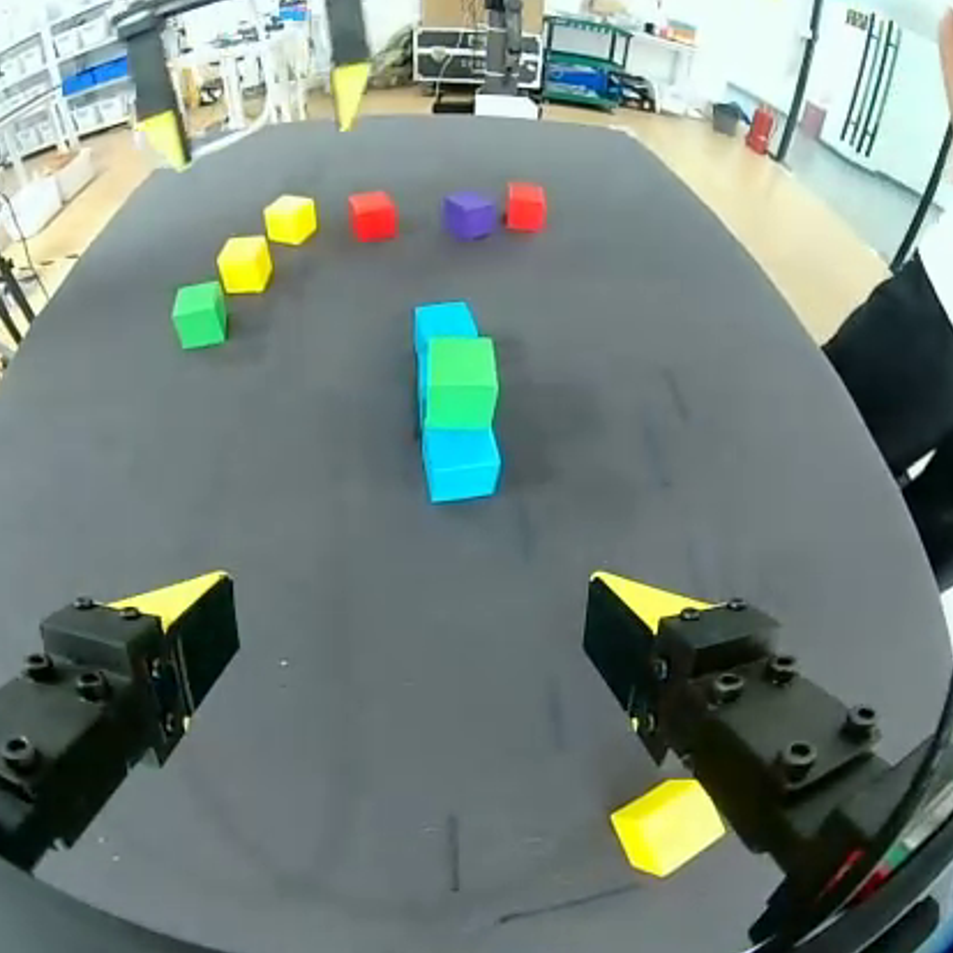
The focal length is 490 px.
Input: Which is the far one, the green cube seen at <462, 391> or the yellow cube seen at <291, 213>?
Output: The yellow cube.
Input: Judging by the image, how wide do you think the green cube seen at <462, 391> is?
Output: About 2.9 cm.
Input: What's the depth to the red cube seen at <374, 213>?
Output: About 36.1 cm.
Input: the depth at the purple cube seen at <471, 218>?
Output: About 36.3 cm.
